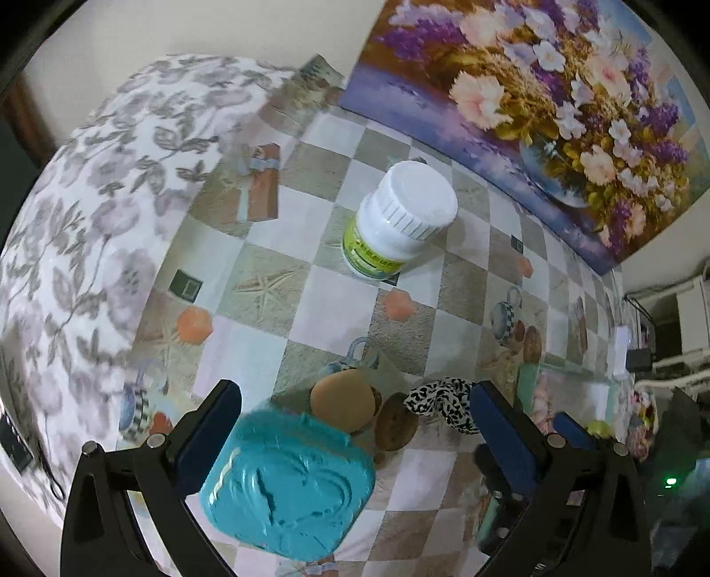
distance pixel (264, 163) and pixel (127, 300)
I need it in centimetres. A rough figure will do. Roughly 18 centimetres.
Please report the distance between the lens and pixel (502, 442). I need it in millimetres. Estimated at 77 millimetres.
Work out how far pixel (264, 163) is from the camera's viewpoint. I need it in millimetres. The depth is 232 millimetres.
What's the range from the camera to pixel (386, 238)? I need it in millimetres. Estimated at 169 millimetres.
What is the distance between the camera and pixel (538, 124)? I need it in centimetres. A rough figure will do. Pixel (538, 124) sits about 23 centimetres away.
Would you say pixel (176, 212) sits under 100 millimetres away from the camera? Nope.
